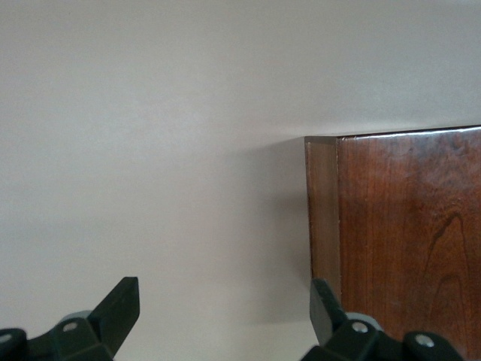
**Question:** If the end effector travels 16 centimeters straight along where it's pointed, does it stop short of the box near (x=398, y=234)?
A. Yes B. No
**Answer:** A. Yes

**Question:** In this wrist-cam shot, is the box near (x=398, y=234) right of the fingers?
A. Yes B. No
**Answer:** A. Yes

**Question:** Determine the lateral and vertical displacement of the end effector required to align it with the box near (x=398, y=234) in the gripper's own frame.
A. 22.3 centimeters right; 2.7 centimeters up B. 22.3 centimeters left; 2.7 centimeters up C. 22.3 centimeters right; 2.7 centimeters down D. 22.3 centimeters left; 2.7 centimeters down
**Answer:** C. 22.3 centimeters right; 2.7 centimeters down

